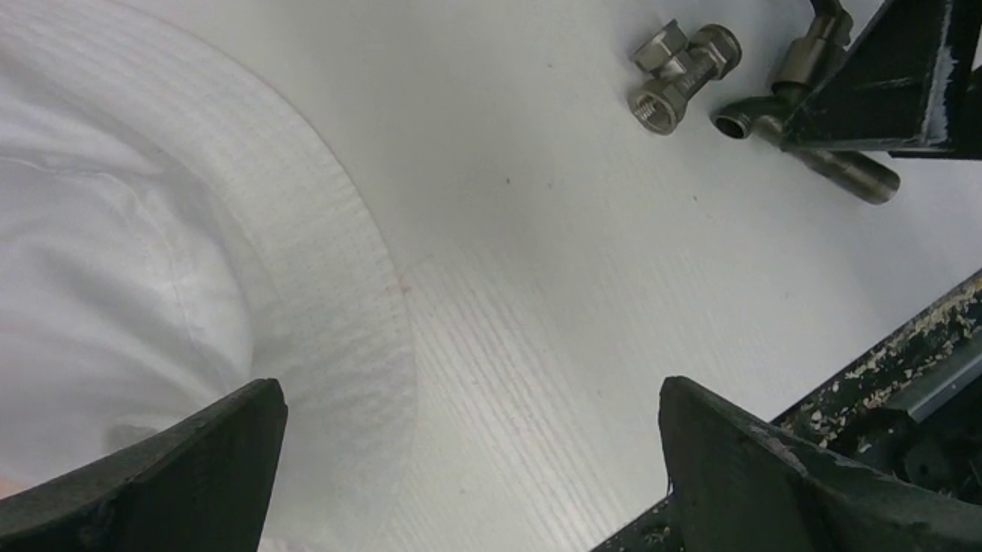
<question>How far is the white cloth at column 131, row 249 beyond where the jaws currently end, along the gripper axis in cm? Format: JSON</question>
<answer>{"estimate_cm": 6.2}</answer>
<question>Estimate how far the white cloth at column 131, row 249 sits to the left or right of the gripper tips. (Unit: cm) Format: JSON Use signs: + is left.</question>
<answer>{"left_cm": 10.5}</answer>
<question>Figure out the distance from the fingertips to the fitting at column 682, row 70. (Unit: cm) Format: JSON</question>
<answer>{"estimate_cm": 22.6}</answer>
